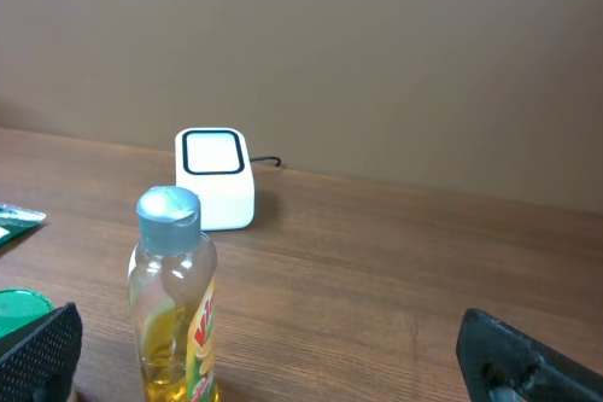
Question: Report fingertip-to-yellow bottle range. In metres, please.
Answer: I'd put it at 0.116 metres.

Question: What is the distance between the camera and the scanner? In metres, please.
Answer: I'd say 0.444 metres.

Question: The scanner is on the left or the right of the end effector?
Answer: Easy: left.

